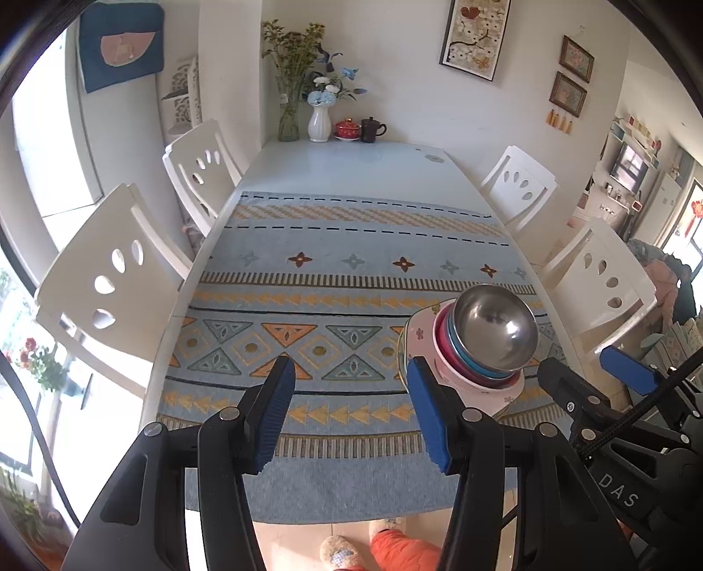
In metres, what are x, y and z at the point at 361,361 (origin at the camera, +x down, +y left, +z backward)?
(0.098, -0.019, -0.380)

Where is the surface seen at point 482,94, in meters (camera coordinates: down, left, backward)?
(-0.912, -0.614, -0.875)

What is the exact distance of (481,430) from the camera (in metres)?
0.071

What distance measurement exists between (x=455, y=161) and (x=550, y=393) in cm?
133.0

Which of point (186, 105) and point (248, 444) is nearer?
point (248, 444)

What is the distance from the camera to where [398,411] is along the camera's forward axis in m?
0.334

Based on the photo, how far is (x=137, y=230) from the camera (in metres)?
0.441

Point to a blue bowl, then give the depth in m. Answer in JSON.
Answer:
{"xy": [457, 352], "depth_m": 0.277}

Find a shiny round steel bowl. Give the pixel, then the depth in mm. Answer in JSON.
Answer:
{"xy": [497, 330], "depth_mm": 306}

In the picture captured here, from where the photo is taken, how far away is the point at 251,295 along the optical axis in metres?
0.437

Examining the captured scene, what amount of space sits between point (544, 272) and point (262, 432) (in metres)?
1.003

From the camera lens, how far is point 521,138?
1015 millimetres

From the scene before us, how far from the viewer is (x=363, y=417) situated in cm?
32.5

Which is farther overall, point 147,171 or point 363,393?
point 147,171

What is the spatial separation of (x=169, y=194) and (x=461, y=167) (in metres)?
1.496

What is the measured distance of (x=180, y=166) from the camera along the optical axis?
585 millimetres

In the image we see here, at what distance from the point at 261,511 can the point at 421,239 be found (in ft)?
1.930

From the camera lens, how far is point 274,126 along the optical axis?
0.935 m

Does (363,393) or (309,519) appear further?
(363,393)
